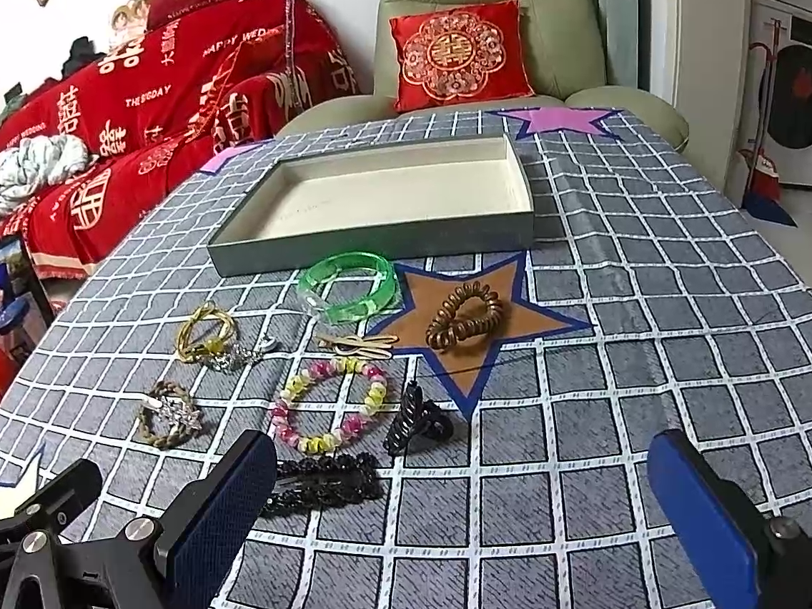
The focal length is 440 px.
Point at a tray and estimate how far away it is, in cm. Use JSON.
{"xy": [402, 200], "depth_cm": 43.7}
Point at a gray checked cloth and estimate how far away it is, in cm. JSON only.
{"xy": [517, 565], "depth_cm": 17.0}
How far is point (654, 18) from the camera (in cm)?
111.5
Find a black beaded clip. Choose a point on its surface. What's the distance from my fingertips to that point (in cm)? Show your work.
Where the fingertips would meet: pixel (463, 431), depth ≈ 12.9 cm
Black beaded clip: pixel (418, 416), depth ≈ 21.6 cm
Ahead = object depth - fingertip depth = 21.6 - 12.9 = 8.7 cm
Right of the fingertips ≈ -2.2 cm
Down from the fingertips ≈ 1.7 cm
Total distance = √(ahead² + right² + down²) = √(8.7² + (-2.2)² + 1.7²) = 9.1 cm
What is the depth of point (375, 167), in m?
0.512
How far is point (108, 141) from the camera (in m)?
1.470
